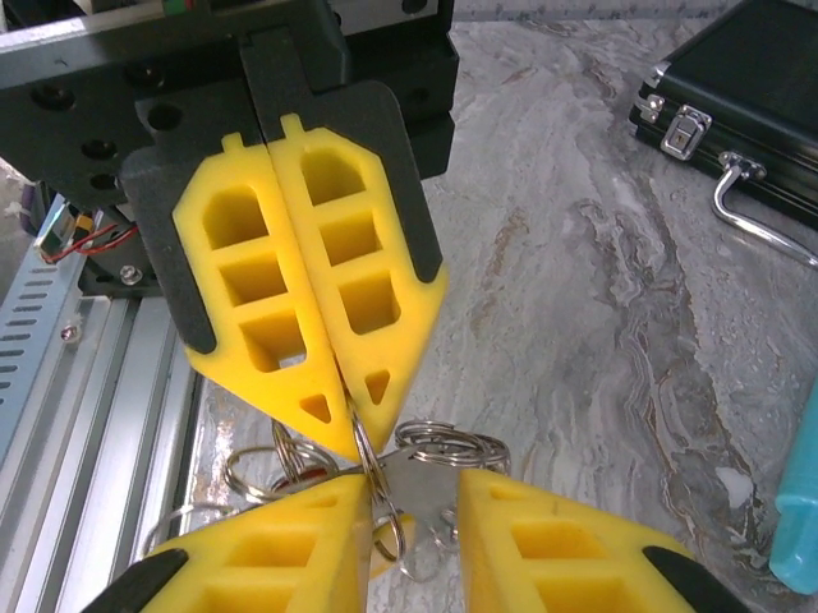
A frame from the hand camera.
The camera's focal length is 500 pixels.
To protect a centred gripper from the metal strip @ (104,545), on which side should a bumper pad go, left or right? Answer in JSON.
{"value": "left"}

Which side edge of the image, right or left, would the black case @ (736,90) reach first if pushed sideways along the shortest route out? Answer in JSON.
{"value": "right"}

